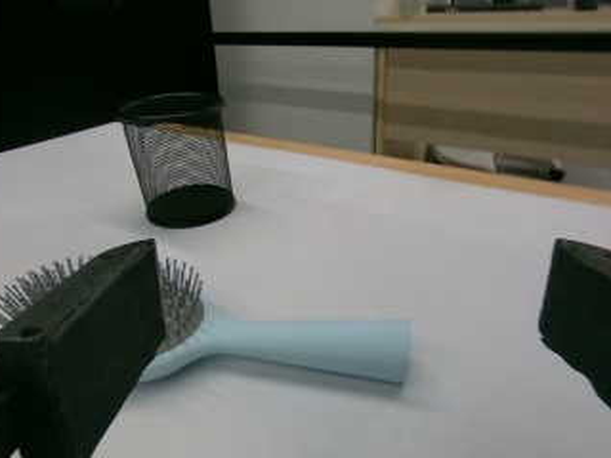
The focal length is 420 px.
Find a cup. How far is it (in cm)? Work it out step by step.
Position in the image: (172, 121)
Endpoints: (133, 164), (226, 155)
Apparent size = √((226 - 133)² + (164 - 155)²) = 93 px
Actual size ≈ 7.6 cm
Distance = focal length × actual size / apparent size = 420 × 7.6 / 93 = 34.3 cm
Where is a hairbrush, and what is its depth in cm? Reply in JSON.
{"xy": [361, 348], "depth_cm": 20.1}
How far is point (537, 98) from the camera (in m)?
1.257
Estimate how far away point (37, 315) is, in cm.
6.0
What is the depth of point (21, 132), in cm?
99.2
